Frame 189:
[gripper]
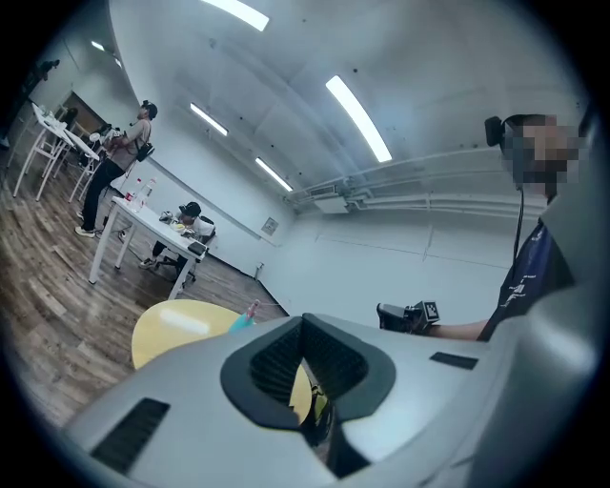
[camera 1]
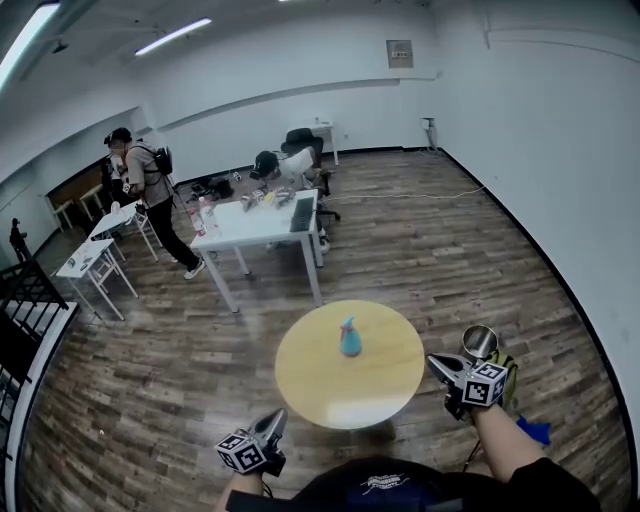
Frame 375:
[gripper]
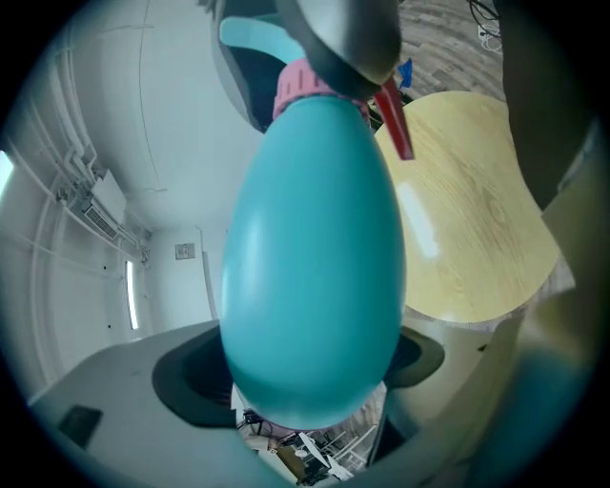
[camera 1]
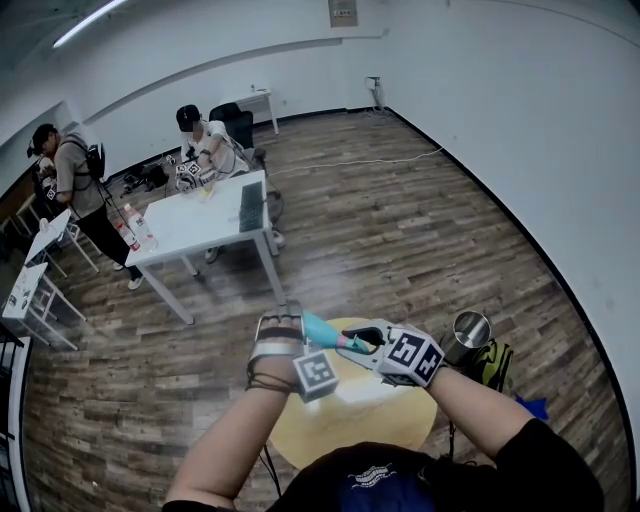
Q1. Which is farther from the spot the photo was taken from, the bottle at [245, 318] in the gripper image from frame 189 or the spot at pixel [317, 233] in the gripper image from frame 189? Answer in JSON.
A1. {"value": "spot at pixel [317, 233] in the gripper image from frame 189"}

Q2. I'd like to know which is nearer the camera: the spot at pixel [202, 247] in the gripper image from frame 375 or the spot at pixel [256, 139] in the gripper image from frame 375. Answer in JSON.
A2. {"value": "spot at pixel [256, 139] in the gripper image from frame 375"}

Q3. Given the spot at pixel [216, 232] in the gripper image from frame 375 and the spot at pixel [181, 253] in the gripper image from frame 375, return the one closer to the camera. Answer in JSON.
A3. {"value": "spot at pixel [181, 253] in the gripper image from frame 375"}

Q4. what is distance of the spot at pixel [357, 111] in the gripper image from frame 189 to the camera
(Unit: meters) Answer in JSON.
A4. {"value_m": 1.3}

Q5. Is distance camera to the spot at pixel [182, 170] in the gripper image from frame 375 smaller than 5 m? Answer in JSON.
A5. {"value": true}

